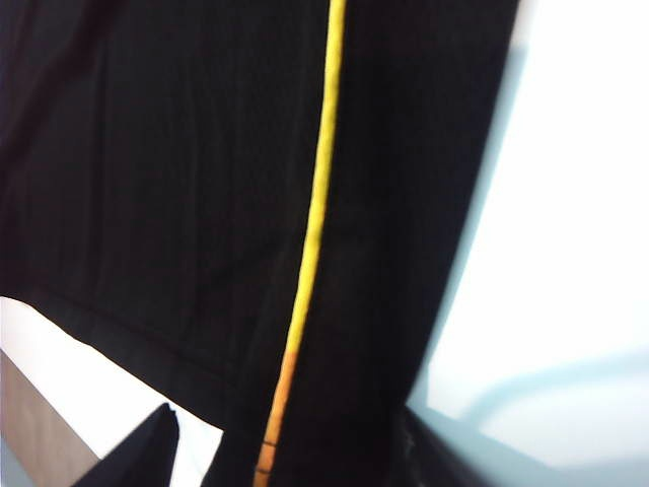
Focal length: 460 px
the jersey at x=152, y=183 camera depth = 17.1 centimeters.
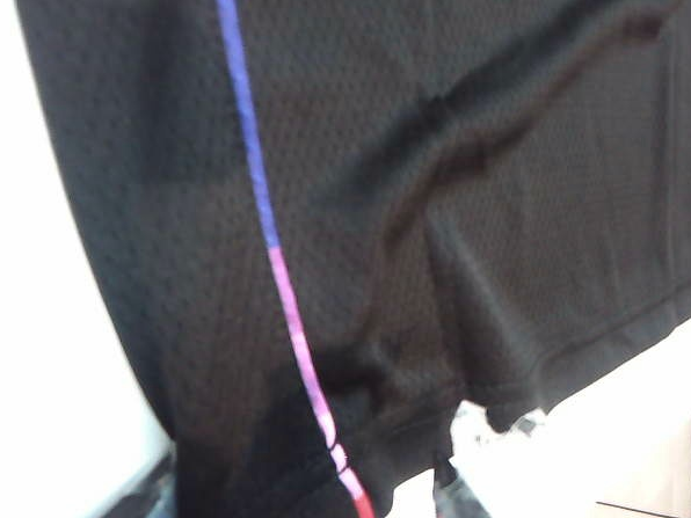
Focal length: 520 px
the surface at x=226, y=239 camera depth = 10.3 centimeters.
